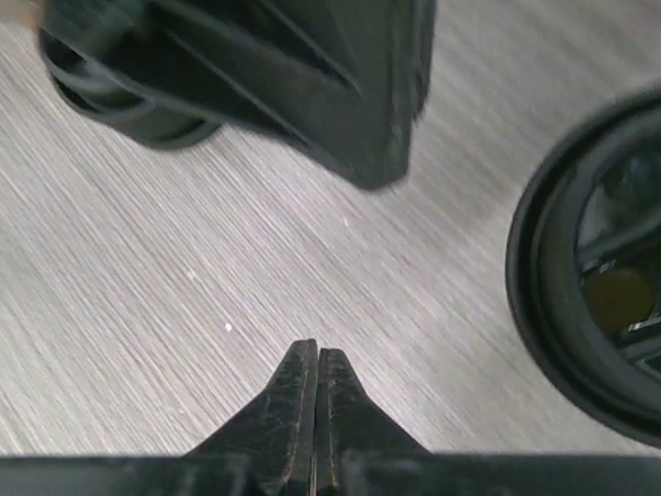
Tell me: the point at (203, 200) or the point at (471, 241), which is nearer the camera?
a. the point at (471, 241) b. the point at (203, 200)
a
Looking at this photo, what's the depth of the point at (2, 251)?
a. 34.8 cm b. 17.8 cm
a
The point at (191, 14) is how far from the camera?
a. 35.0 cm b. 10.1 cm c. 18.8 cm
b
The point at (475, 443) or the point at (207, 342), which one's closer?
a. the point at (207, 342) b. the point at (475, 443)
b
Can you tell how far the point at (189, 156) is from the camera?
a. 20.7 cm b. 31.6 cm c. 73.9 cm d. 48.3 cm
b
